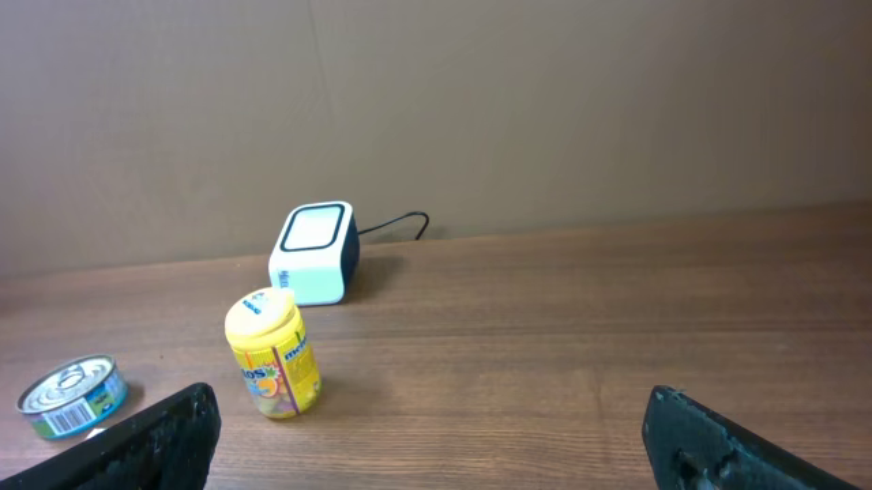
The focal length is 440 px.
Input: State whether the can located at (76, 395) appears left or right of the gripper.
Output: Left.
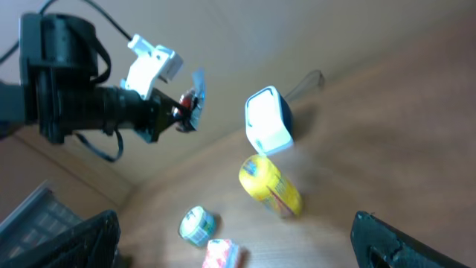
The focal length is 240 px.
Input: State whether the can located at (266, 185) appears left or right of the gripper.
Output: Right.
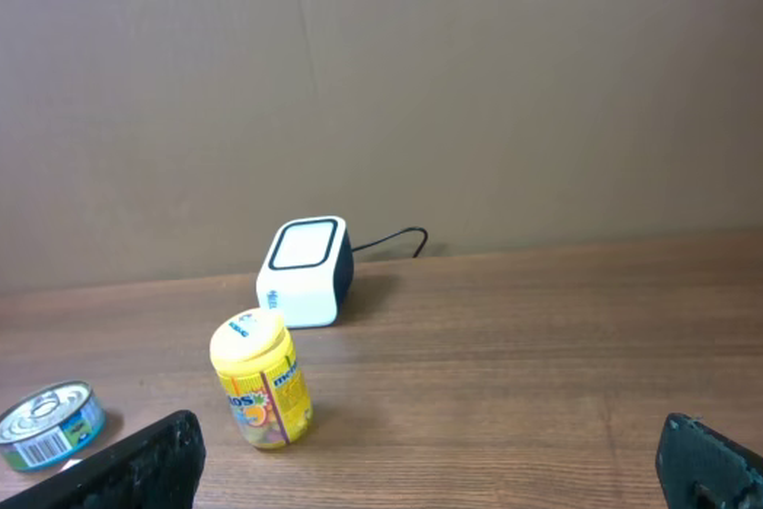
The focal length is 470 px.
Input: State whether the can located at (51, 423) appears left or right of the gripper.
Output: Left.
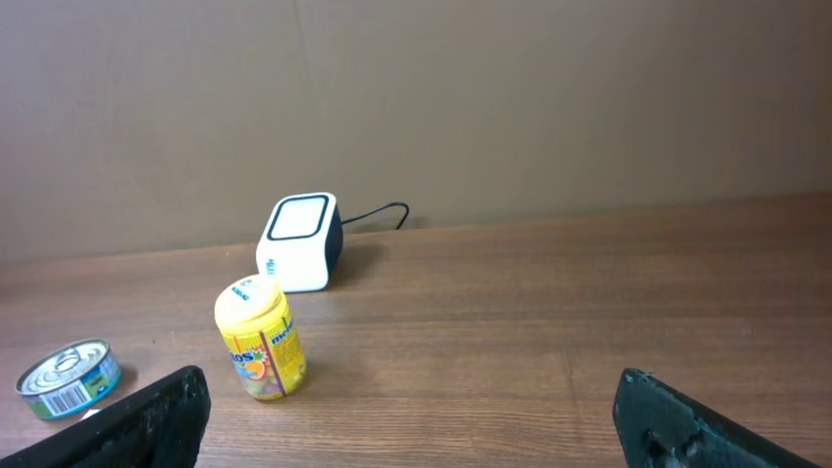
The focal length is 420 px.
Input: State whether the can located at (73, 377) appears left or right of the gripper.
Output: Left.
